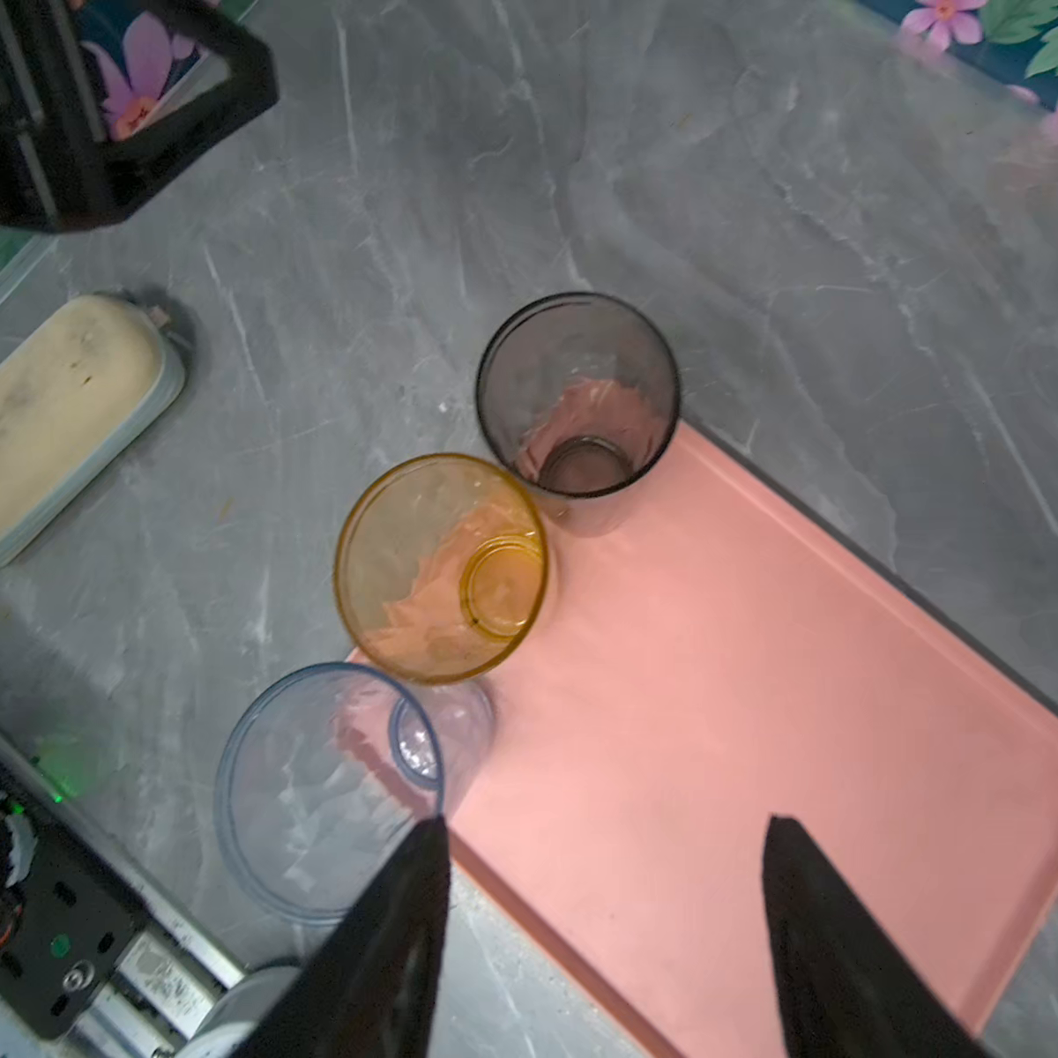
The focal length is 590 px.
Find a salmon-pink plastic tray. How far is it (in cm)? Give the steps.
Position in the image: (730, 681)
Opposite edges: (595, 997), (910, 600)
Span in pixels = √((910 - 595)² + (997 - 600)²) = 507 px
True span ≈ 27.3 cm
Distance from the camera = focal length × true span / span in pixels = 590 × 27.3 / 507 = 31.8 cm
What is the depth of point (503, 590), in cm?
36.1
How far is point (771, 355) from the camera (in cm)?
38.9
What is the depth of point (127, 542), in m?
0.376
